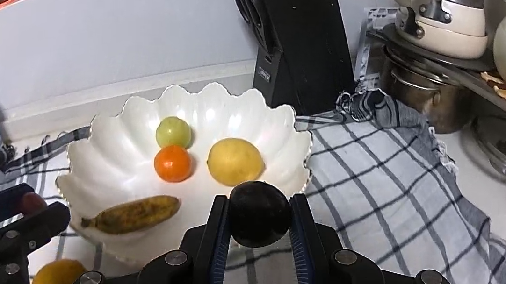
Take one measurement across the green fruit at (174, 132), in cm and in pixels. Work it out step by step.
True span ~ 5.1 cm
Opposite edges: (155, 131), (193, 133)
Apparent span = sqrt((193 - 155)**2 + (133 - 131)**2) = 38 px
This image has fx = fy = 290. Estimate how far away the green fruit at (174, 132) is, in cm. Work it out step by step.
Distance from the camera = focal length * true span / apparent span = 290 * 5.1 / 38 = 38.9 cm
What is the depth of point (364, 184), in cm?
34.4
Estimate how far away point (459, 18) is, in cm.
33.7
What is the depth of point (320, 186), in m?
0.344
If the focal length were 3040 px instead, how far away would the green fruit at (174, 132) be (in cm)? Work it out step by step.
Distance from the camera = focal length * true span / apparent span = 3040 * 5.1 / 38 = 408.0 cm
